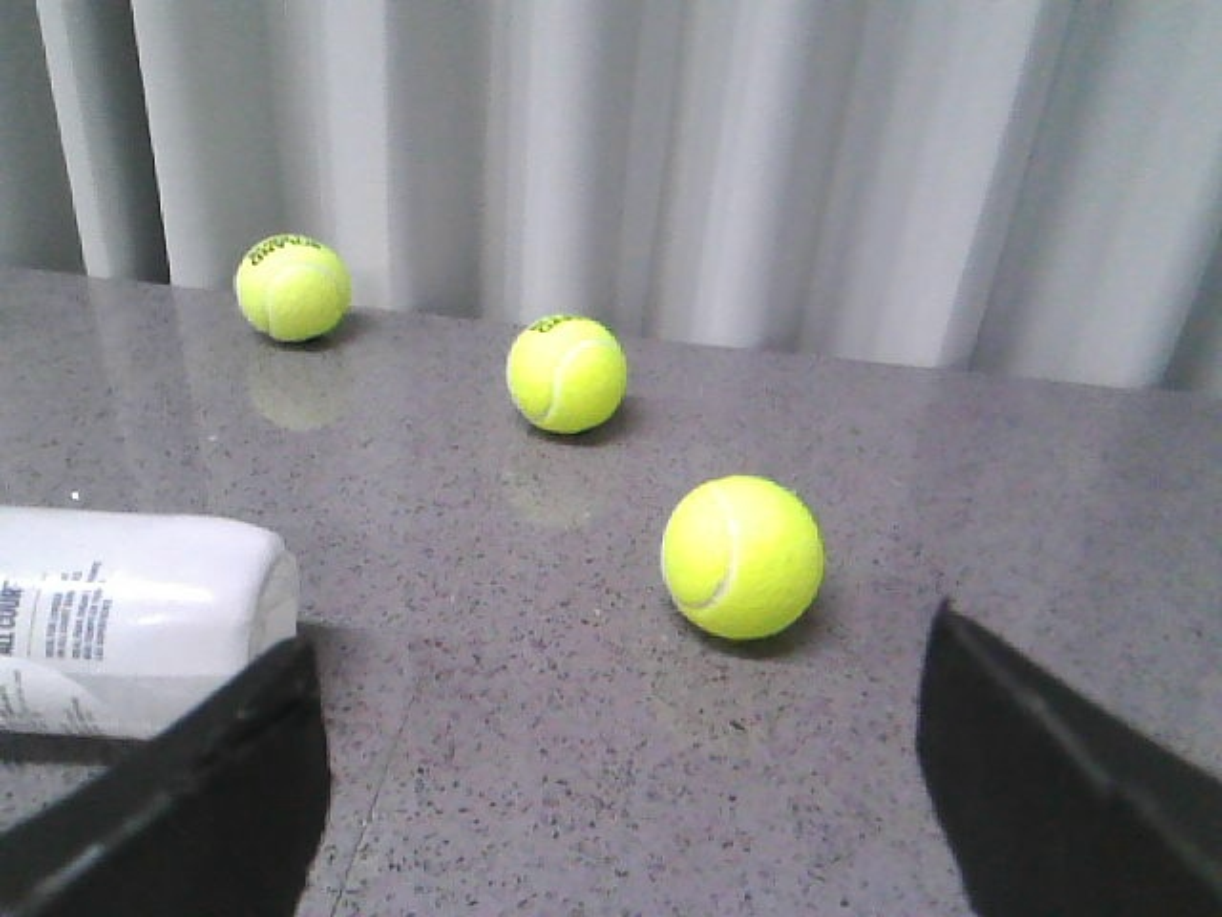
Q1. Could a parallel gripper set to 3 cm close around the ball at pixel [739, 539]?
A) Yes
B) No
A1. B) No

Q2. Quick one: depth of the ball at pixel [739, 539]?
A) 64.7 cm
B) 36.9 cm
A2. B) 36.9 cm

